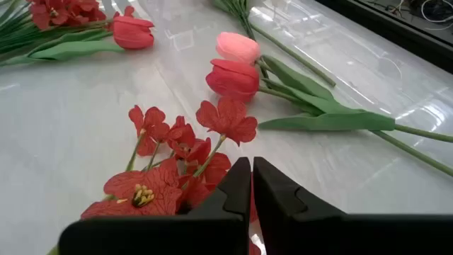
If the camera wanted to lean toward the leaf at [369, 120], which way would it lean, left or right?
right
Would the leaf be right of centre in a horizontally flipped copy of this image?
no
